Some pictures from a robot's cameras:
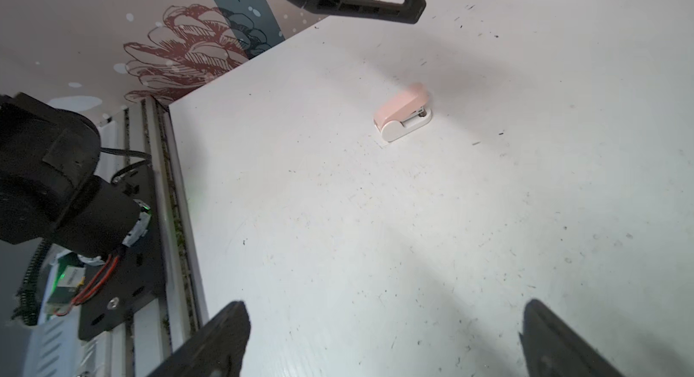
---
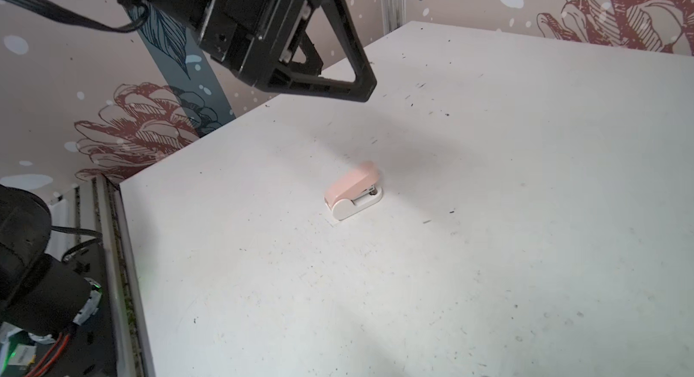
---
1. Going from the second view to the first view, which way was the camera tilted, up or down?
down
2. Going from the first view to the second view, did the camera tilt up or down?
up
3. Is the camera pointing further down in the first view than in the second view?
yes
